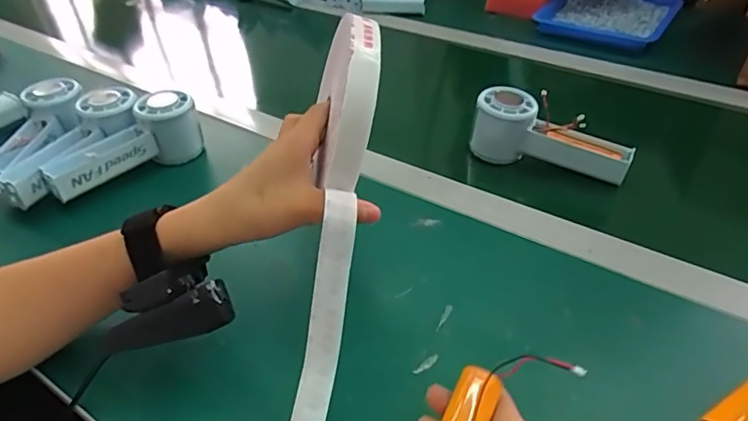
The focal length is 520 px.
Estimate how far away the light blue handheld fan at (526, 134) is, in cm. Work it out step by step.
Opposite edges: (472, 122), (635, 150)
Actual span ≈ 16.2 cm
Apparent span = √((635 − 472)² + (150 − 122)²) = 165 px
Depth = focal length × actual span ÷ apparent span = 520 × 16.2 ÷ 165 = 51.1 cm
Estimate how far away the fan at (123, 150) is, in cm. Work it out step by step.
Opposite edges: (41, 170), (198, 117)
Actual span ≈ 16.1 cm
Apparent span = √((198 − 41)² + (170 − 117)²) = 166 px
Depth = focal length × actual span ÷ apparent span = 520 × 16.1 ÷ 166 = 50.4 cm
